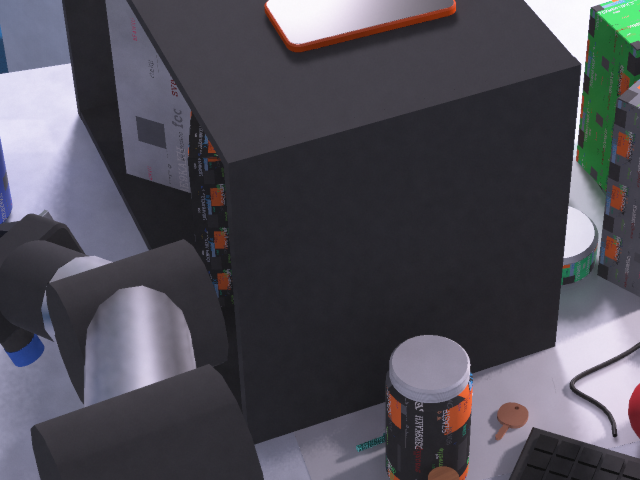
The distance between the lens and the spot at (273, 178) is 1.35 m.
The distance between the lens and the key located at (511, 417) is 1.55 m.
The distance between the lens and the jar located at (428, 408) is 1.41 m.
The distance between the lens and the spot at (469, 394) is 1.43 m.
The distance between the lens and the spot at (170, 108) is 1.70 m.
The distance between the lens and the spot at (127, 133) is 1.75 m.
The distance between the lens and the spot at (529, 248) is 1.52 m.
